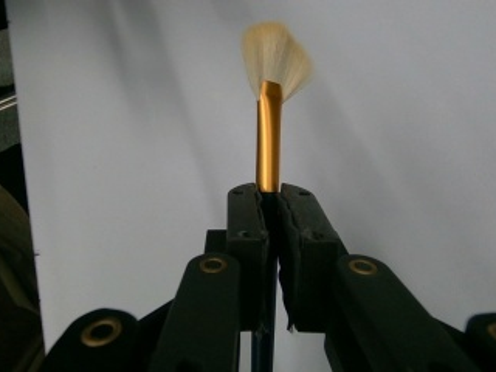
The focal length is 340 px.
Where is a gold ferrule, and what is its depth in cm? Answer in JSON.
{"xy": [268, 104], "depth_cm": 8.8}
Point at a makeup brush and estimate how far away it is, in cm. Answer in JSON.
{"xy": [278, 64], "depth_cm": 9.0}
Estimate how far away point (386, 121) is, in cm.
17.8
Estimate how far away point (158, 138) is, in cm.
20.0
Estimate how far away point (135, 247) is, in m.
0.177
